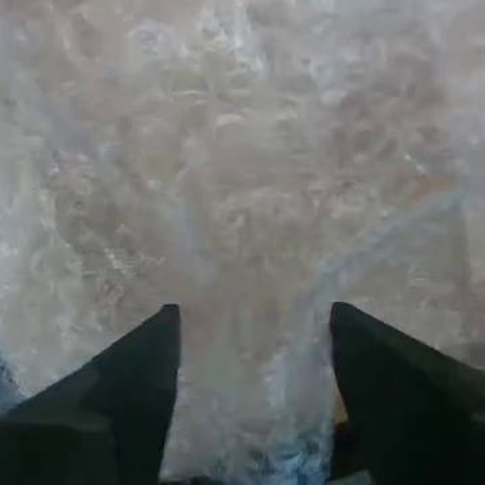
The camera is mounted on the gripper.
**Current distance from fingertips to the bubble-wrap sheet near (x=248, y=159)? In inches, please. Answer in JSON.**
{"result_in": 1.7}

